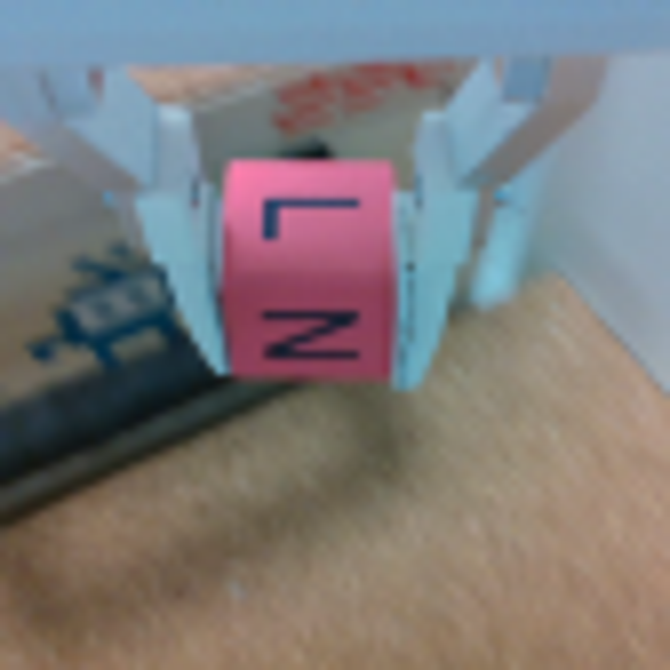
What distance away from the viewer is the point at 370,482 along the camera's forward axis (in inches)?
18.30

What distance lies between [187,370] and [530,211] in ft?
1.011

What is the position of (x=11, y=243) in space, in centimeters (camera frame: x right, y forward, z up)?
(-13.0, 33.1, 3.7)

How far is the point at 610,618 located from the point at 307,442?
0.598 feet

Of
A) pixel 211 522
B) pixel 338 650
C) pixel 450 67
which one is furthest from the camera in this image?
pixel 211 522

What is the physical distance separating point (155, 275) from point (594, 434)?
0.855ft

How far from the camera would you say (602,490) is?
0.460m

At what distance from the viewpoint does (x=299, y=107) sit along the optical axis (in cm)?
34.4

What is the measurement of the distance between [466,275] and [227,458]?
19.1cm

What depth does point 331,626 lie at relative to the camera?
422 millimetres

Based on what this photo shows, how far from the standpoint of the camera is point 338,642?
41.8 centimetres

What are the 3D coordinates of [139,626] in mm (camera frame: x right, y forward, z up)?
(-102, 425, -146)

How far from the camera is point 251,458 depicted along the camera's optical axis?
1.558 feet

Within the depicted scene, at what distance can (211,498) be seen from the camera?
1.518 feet

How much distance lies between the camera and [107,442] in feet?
1.083

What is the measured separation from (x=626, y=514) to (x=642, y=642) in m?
0.066

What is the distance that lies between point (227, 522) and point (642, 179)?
0.974ft

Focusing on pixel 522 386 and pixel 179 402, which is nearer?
pixel 179 402

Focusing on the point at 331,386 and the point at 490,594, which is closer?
the point at 490,594

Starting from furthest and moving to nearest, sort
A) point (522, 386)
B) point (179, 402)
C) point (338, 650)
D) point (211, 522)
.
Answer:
1. point (522, 386)
2. point (211, 522)
3. point (338, 650)
4. point (179, 402)

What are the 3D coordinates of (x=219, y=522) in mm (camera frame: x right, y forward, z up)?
(-67, 455, -101)

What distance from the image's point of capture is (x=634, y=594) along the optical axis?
1.402 ft
